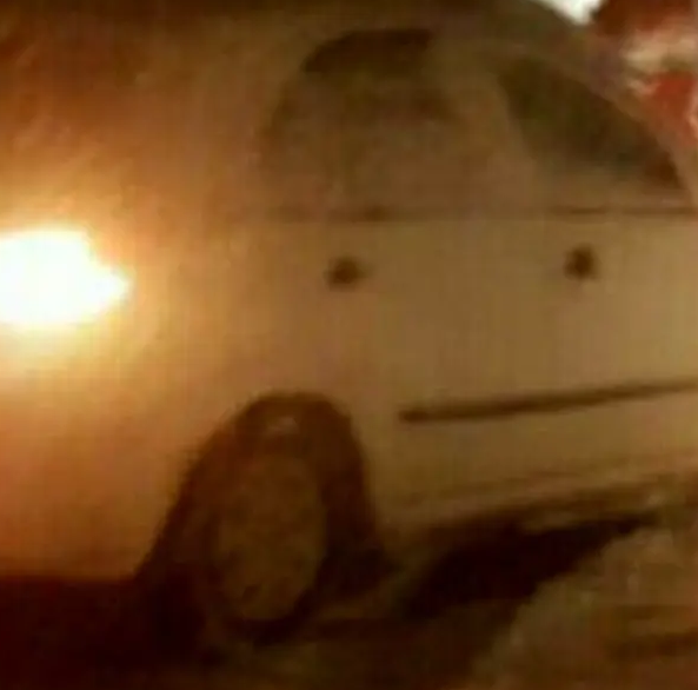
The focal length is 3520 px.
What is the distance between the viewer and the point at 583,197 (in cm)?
917

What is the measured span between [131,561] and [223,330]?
1.84 feet

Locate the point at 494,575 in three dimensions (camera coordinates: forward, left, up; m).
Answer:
(9.70, -0.40, -0.63)

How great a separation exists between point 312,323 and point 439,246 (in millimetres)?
551

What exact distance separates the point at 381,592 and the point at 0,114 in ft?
5.77

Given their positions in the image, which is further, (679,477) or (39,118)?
(679,477)

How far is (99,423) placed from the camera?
25.2 ft

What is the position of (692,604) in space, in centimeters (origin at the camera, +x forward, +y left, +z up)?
(864, -84, -63)

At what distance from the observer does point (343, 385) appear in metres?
8.28

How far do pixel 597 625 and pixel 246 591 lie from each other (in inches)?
34.1

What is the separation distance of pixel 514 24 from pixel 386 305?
1080 millimetres

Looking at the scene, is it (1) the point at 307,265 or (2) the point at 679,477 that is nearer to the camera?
(1) the point at 307,265

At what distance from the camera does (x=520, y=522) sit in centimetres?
911

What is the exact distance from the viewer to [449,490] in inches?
343

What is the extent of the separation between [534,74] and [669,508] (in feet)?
5.08

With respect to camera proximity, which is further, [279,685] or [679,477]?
[679,477]

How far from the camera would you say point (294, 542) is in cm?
831

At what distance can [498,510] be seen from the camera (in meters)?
8.91

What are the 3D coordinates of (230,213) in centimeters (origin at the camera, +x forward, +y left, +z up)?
(801, 27, 30)

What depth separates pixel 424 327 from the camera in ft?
27.9

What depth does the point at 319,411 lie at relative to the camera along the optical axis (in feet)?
27.2
